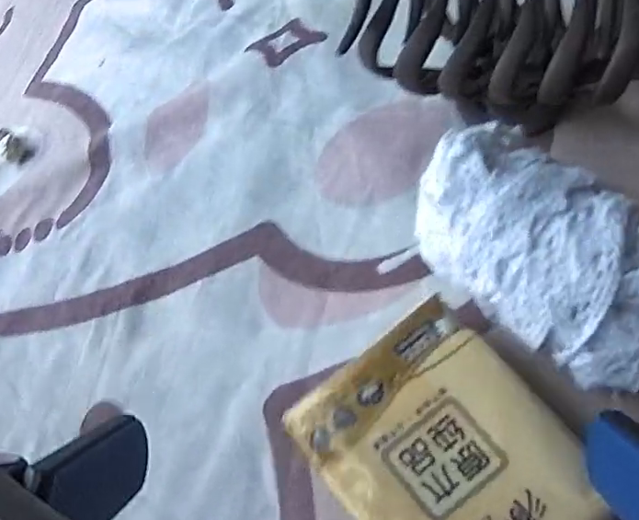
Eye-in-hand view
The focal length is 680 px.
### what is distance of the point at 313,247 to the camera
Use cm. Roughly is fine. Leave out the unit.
23

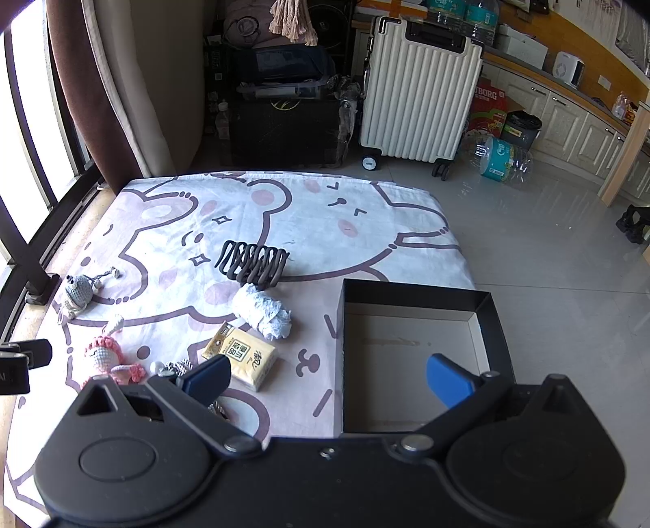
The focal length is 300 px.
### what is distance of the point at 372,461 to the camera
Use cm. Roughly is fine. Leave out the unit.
5

